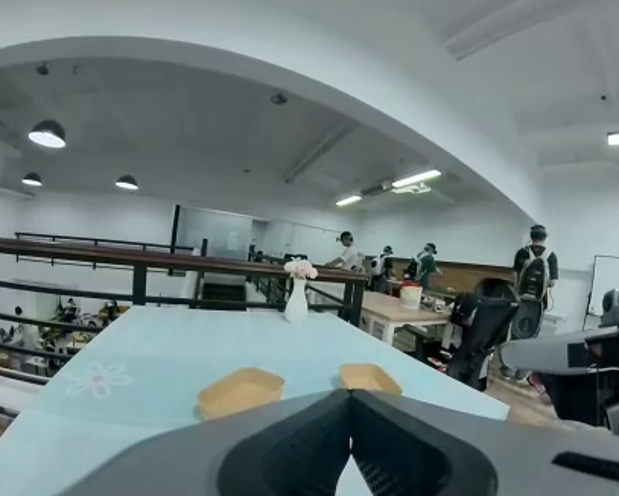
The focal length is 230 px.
Seen from the camera, pixel <487, 84> lies at a depth of 2.02 m.
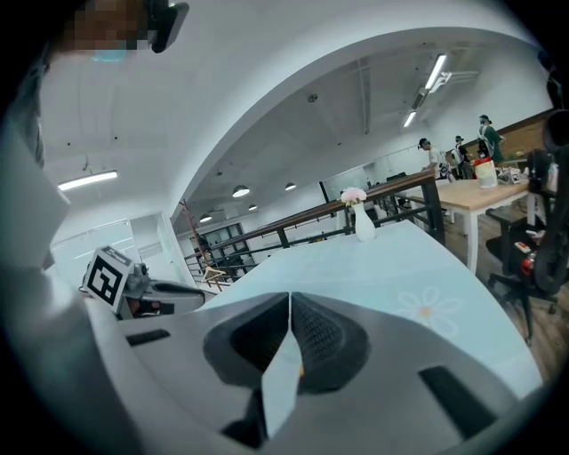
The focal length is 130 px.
Seen from the camera, pixel <379, 249> lies at a depth of 0.51 m.
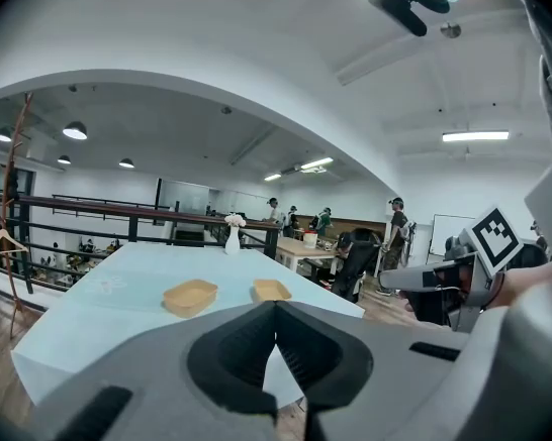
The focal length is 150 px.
Seen from the camera, pixel <261, 136> lies at a depth of 4.09 m.
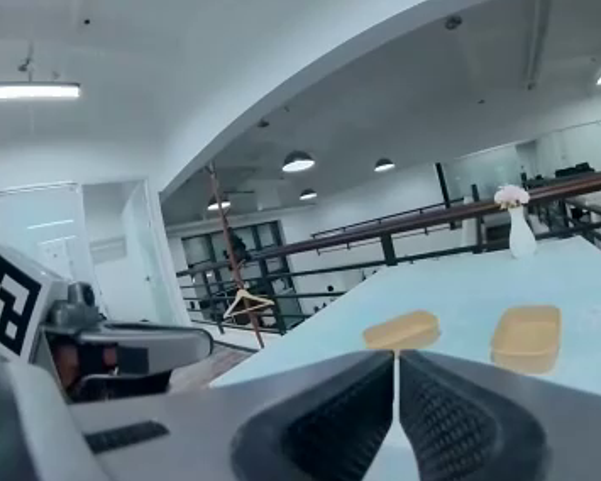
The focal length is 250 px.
Seen from the camera, pixel <175, 110> lies at a depth of 3.16 m.
